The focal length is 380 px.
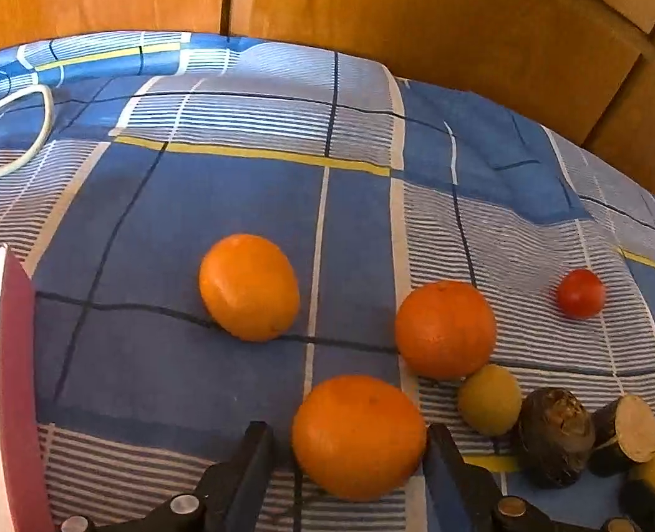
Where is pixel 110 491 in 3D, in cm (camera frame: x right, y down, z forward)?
(-7.1, 6.8, 9.2)

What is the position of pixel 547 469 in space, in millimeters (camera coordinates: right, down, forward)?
(83, 73, 111)

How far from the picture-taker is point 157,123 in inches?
8.23

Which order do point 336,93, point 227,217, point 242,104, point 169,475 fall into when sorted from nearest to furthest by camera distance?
point 169,475 → point 227,217 → point 242,104 → point 336,93

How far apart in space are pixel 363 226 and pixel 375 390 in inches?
3.98

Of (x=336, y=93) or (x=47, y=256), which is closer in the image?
(x=47, y=256)

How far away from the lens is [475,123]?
26.9cm

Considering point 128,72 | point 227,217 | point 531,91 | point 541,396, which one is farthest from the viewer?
point 531,91

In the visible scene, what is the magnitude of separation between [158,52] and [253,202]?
0.701 ft

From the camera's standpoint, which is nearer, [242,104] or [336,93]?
[242,104]

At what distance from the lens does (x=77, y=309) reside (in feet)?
0.429

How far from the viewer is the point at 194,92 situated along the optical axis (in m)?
0.227

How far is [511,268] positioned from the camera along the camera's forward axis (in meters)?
0.193

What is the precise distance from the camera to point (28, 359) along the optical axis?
0.107 metres

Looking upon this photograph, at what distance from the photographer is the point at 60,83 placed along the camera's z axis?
0.859 ft

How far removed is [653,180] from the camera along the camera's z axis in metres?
0.364

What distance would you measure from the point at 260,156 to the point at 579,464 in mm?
215

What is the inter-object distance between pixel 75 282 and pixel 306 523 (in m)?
0.131

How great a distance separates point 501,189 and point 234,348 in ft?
0.645

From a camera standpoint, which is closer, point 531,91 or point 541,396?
point 541,396

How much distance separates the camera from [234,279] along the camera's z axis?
0.125m

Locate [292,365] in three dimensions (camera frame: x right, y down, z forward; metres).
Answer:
(-0.013, 0.036, 0.137)

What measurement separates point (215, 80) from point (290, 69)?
0.188ft
